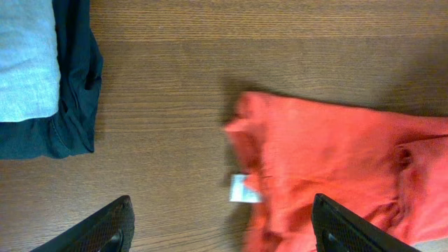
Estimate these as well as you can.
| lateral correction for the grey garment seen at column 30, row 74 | Left |
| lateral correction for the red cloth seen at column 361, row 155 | Right |
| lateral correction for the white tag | Right |
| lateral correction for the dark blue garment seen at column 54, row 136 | Left |
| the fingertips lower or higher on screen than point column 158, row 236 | Higher |
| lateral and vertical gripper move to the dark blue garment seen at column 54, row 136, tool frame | Left by 0.172 m and down by 0.038 m |
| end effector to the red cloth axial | 0.204 m |
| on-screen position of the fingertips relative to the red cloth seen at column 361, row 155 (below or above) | Below |
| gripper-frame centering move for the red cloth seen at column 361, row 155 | Right by 0.198 m and down by 0.108 m |
